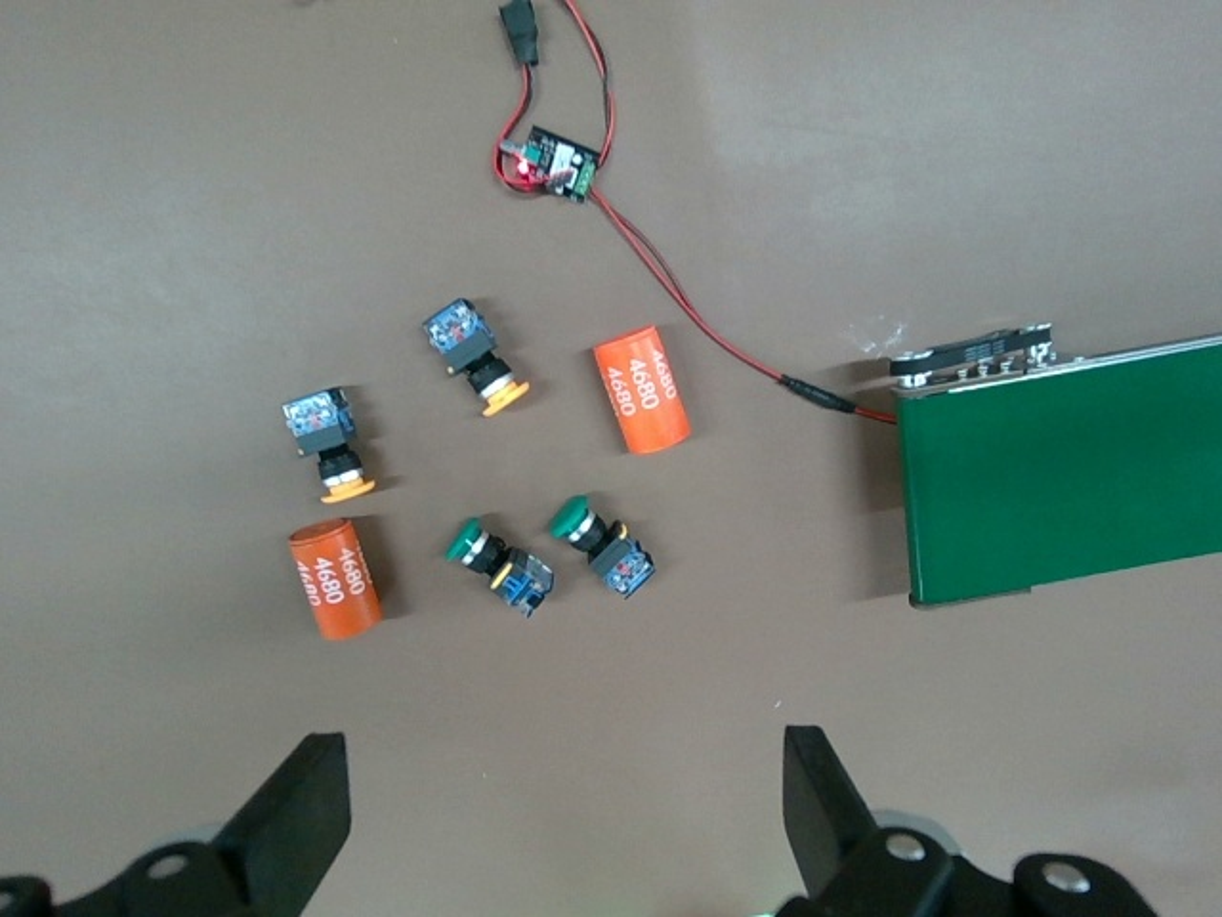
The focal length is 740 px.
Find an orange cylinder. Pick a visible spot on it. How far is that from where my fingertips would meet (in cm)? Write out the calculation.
Where the fingertips would meet: at (570, 746), depth ~ 16.4 cm
Orange cylinder: at (333, 572), depth ~ 52.5 cm
Ahead = object depth - fingertip depth = 52.5 - 16.4 = 36.1 cm
Right of the fingertips ~ -19.2 cm
Down from the fingertips ~ 1.3 cm
Total distance = sqrt(ahead**2 + right**2 + down**2) = sqrt(36.1**2 + (-19.2)**2 + 1.3**2) = 40.9 cm
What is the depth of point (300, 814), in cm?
12.8
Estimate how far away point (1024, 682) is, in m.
0.614
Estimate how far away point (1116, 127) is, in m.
0.511
